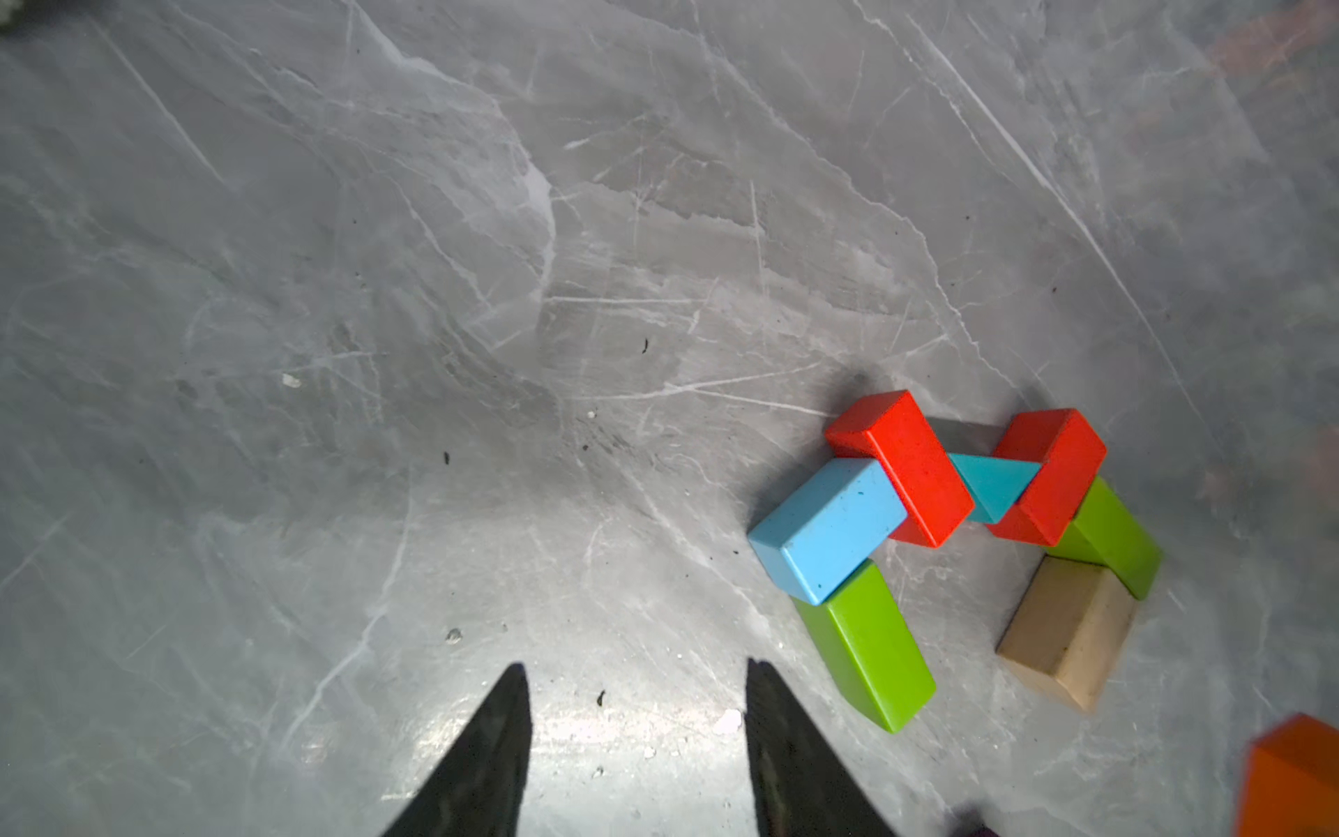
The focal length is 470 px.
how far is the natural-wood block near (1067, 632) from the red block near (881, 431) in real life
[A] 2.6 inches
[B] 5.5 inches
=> B
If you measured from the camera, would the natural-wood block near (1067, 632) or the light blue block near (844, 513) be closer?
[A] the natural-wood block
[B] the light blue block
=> B
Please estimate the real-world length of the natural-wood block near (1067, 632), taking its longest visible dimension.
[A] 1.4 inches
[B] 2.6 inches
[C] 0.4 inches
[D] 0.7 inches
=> B
